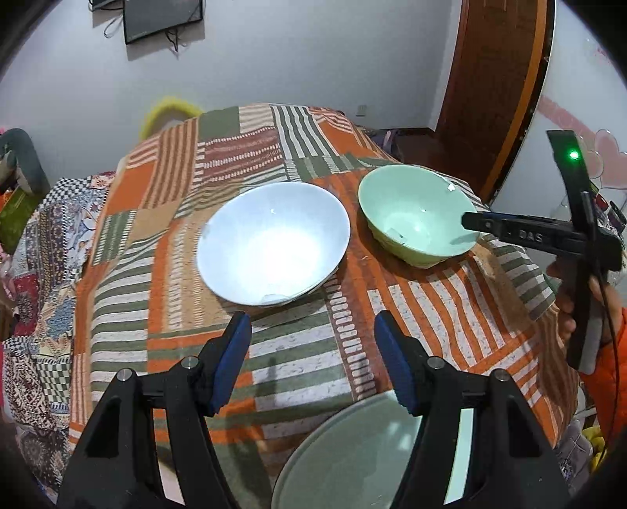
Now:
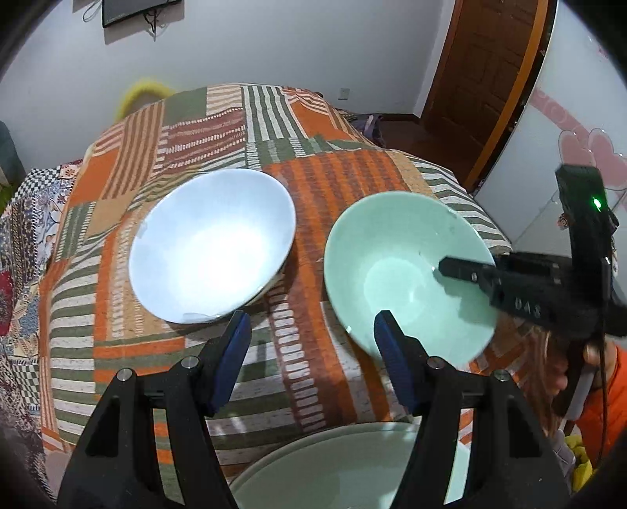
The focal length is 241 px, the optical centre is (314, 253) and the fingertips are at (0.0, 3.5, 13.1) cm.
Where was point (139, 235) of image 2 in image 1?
[204, 236]
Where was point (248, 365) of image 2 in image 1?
[310, 344]
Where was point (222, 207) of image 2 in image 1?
[278, 214]
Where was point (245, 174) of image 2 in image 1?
[299, 186]
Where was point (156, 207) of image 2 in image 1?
[217, 213]
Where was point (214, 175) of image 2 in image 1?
[268, 188]
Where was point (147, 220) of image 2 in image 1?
[209, 224]
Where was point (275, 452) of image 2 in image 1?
[327, 421]
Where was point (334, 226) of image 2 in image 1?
[378, 228]
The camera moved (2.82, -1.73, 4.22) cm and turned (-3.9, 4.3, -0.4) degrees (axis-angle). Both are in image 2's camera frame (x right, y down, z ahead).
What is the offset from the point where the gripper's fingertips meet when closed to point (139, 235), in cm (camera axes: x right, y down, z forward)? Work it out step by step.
In image 1: (204, 236)
Lens distortion: too large to triangulate
Depth ≈ 17.1 cm
Right of the camera ≈ -15.4 cm
Down from the camera ≈ -1.6 cm
From the fingertips = (right, down, depth) - fingertips = (-15.4, -1.6, 17.1) - (0.0, 3.5, 13.1) = (-15.4, -5.1, 4.0) cm
Would the fingertips close on that exact spot? no
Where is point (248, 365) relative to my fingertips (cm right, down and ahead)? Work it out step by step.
In image 1: (310, 344)
Lens distortion: too large to triangulate
Depth ≈ 15.4 cm
Right of the camera ≈ -4.7 cm
Down from the camera ≈ 8.0 cm
From the fingertips = (right, down, depth) - fingertips = (-4.7, 8.0, 15.4) - (0.0, 3.5, 13.1) = (-4.7, 4.5, 2.3) cm
Would the fingertips close on that exact spot? no
